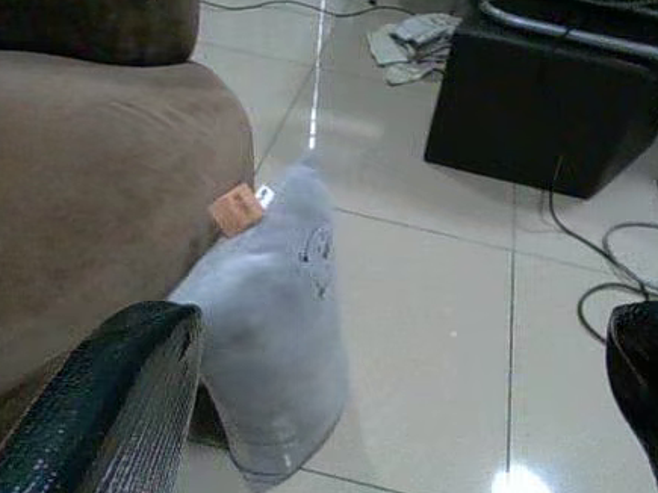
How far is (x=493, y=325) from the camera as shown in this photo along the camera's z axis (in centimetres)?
101.6

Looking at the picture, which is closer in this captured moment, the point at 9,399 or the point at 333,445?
the point at 9,399

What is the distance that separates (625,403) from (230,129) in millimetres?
718

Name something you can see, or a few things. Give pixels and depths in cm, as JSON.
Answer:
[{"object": "grey pillow", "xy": [271, 330], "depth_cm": 61.4}]

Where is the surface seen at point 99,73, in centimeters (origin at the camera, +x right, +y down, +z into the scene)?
(-28.6, -21.5, 79.1)

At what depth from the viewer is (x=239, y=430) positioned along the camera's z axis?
0.70m

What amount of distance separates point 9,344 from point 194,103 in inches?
14.86

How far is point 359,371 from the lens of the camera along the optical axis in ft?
3.08

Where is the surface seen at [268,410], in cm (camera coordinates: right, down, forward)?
(-6.7, 18.4, 68.4)

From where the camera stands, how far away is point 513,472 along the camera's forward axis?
2.750 feet

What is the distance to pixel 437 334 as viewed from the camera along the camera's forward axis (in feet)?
3.26

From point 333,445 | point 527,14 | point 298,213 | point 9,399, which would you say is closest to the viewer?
point 9,399

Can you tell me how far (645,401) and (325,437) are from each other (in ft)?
2.59

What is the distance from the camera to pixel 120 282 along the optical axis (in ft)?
1.90

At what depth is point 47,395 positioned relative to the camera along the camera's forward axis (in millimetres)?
67

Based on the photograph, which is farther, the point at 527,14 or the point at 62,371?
the point at 527,14

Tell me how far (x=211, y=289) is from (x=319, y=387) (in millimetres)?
246

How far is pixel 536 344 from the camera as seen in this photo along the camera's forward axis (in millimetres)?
994
